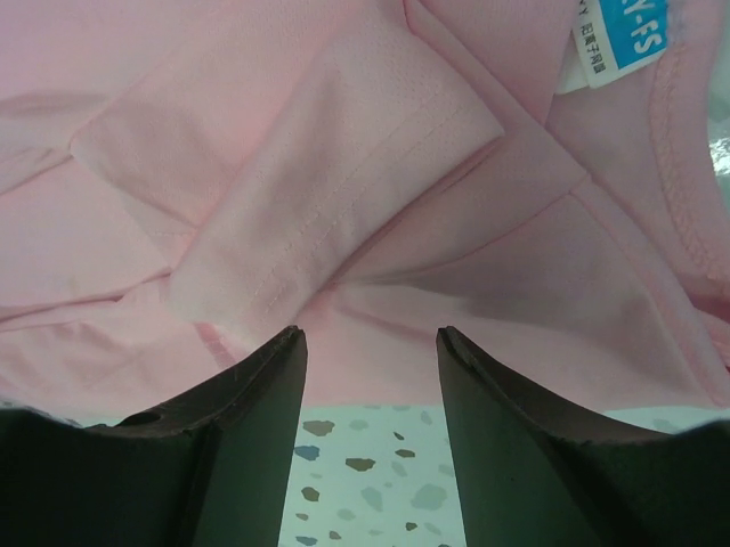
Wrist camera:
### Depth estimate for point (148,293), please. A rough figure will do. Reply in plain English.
The range from the camera to point (148,293) is 22 cm.

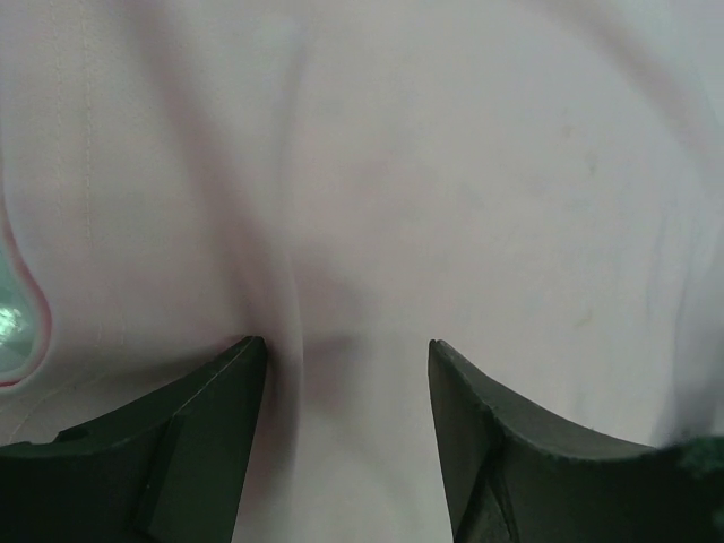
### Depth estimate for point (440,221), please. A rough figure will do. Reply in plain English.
The range from the camera to point (440,221) is 18 cm.

